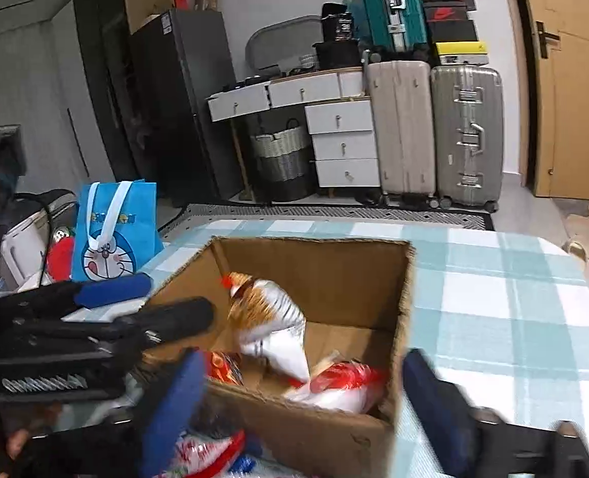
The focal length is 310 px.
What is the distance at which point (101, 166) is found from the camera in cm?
276.9

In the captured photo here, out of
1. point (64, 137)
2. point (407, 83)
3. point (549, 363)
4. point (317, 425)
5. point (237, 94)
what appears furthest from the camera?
point (64, 137)

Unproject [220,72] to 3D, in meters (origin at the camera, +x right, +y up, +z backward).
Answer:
(-0.557, 1.280, -2.091)

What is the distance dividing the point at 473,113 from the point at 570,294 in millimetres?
1387

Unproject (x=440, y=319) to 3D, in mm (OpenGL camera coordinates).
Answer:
(167, -89, -321)

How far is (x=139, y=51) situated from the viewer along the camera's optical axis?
6.264ft

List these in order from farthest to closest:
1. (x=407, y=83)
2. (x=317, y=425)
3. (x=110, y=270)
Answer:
(x=407, y=83) → (x=110, y=270) → (x=317, y=425)

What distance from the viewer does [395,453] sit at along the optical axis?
0.199 metres

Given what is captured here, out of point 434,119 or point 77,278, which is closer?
point 77,278

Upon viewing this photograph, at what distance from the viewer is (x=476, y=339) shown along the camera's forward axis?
0.282 m

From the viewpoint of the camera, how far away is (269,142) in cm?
195.2

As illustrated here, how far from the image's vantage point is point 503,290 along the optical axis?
1.096ft

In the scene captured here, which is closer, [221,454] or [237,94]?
[221,454]

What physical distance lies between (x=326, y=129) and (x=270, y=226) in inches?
54.04

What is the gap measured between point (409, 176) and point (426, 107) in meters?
0.424

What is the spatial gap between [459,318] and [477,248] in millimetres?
166

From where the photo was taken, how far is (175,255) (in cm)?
55.9

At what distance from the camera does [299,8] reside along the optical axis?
1800 millimetres

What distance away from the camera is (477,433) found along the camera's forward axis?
2.32 inches

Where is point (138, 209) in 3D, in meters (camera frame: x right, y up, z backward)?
(-0.332, 0.071, -0.607)

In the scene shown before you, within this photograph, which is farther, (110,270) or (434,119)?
(434,119)

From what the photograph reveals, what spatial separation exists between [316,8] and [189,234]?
2.017 meters

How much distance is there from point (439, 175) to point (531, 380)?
5.249 ft
